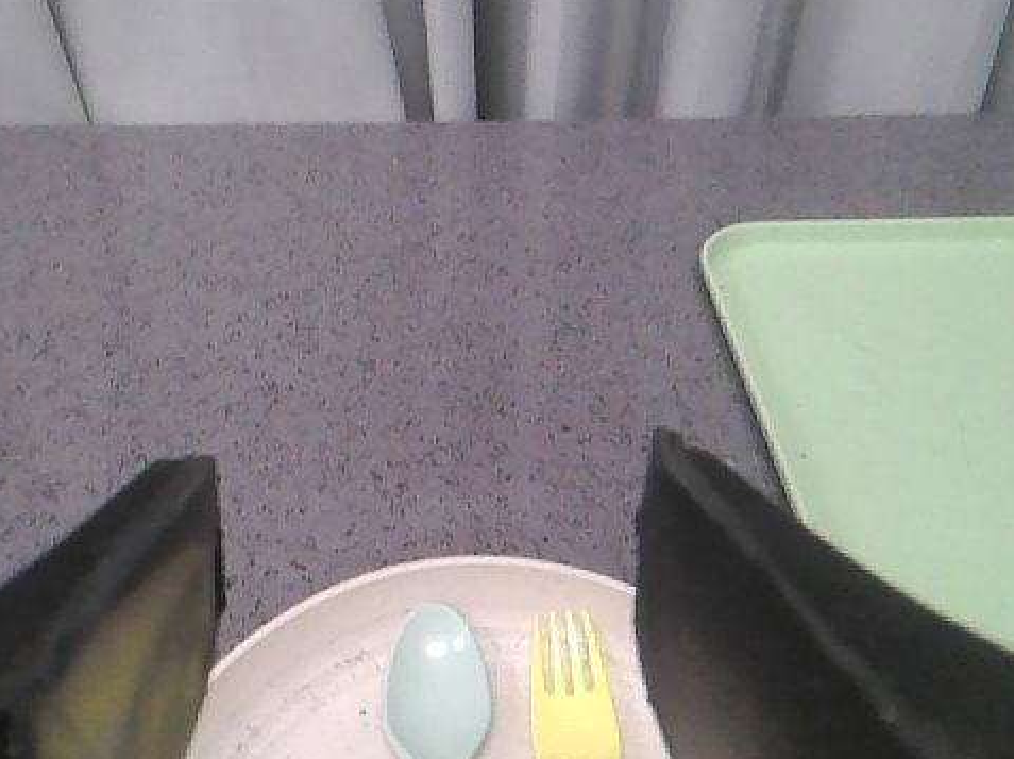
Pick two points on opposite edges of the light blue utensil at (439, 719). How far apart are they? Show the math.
Actual size: about 3.2 cm
Endpoints: (383, 719), (489, 719)
Apparent size = 489 - 383 = 106 px
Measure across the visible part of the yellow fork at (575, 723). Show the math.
Actual size: about 2.5 cm
Endpoints: (532, 723), (617, 723)
Apparent size = 617 - 532 = 85 px
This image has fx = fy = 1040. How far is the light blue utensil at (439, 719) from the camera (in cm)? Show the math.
Distance = focal length * actual size / apparent size = 1040 * 3.2 / 106 = 31.4 cm
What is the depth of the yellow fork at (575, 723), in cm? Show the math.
Distance = focal length * actual size / apparent size = 1040 * 2.5 / 85 = 30.6 cm
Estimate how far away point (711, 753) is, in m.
0.10
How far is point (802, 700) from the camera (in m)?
0.08
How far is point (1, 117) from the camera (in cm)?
64.3
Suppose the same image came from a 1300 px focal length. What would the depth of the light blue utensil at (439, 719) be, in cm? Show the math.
Distance = focal length * actual size / apparent size = 1300 * 3.2 / 106 = 39.2 cm
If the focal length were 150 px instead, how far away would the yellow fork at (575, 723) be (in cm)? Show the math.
Distance = focal length * actual size / apparent size = 150 * 2.5 / 85 = 4.4 cm
